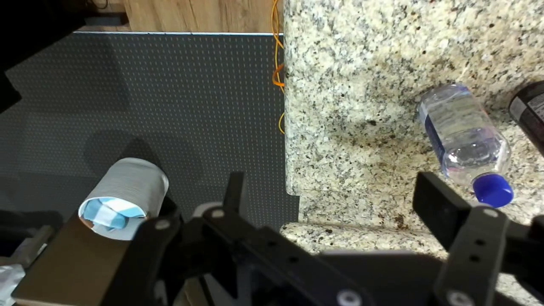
Prompt: How far does the surface at [371, 118] lie from the point of view of this shot?
[1] 47.0 centimeters
[2] 88.3 centimeters
Response: 1

Prompt: Along the camera's depth axis, how much farther is the surface at [217, 112] than the surface at [317, 159]?
[1] 101.1 centimeters
[2] 51.2 centimeters
Response: 1

Prompt: From the camera, how far is the surface at [477, 28]?
[1] 21.0 centimeters
[2] 37.2 centimeters
[3] 116.4 centimeters
[4] 65.8 centimeters
Response: 2

Prompt: depth of the surface at [294, 75]
[1] 44.0 centimeters
[2] 19.4 centimeters
[3] 29.2 centimeters
Response: 1

